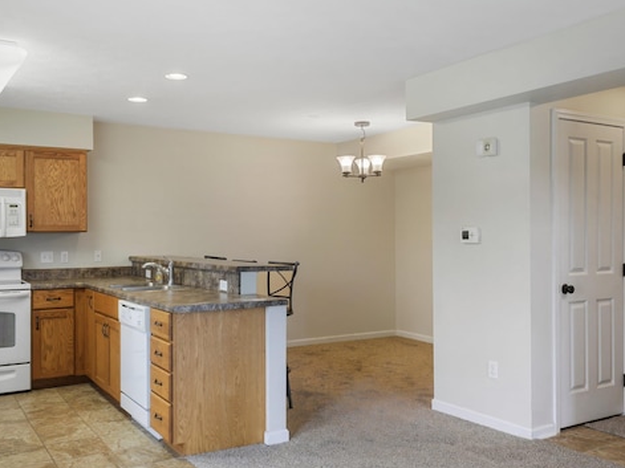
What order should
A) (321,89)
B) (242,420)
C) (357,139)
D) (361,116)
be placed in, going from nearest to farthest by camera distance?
1. (242,420)
2. (321,89)
3. (361,116)
4. (357,139)

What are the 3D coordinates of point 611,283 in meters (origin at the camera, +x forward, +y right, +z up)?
(4.32, 2.07, -0.34)

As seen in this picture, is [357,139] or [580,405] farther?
[357,139]

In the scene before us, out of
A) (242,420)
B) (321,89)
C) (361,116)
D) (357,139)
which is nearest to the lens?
(242,420)

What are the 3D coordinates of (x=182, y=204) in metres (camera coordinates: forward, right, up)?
(6.24, -1.34, 0.30)

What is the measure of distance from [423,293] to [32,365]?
4.35m

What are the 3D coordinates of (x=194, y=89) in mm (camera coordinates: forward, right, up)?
(4601, -891, 1089)

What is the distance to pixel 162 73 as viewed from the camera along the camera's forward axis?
4155 mm

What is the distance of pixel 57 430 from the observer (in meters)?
3.92

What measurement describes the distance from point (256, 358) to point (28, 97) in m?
2.83

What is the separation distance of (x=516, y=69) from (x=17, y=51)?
9.64 ft

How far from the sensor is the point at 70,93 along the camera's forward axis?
183 inches

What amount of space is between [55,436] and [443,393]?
266 cm

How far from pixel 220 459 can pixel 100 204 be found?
10.5 feet

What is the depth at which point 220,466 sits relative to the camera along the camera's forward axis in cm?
332

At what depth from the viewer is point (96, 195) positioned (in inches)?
226

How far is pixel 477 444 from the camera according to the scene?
369 centimetres

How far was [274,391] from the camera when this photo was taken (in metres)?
3.73

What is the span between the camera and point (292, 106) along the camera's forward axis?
206 inches

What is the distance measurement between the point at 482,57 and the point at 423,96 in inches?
20.9

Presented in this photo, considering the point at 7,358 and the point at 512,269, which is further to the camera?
the point at 7,358

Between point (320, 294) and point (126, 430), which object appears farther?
point (320, 294)

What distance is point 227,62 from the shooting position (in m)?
3.92
